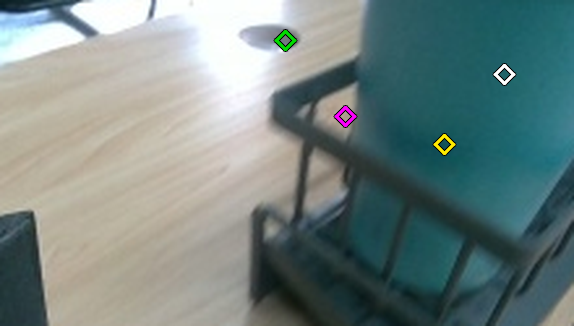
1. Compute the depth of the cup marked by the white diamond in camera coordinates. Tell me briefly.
About 13.8 centimeters.
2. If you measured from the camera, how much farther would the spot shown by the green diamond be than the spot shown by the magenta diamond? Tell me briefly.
Approximately 9.2 centimeters.
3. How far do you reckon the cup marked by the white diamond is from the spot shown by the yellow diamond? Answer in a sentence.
It comes to 2.5 centimeters.
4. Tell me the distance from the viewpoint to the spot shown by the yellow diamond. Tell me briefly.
15.5 centimeters.
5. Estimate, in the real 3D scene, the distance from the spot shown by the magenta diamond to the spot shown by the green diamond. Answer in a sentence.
That's roughly 12.1 centimeters.
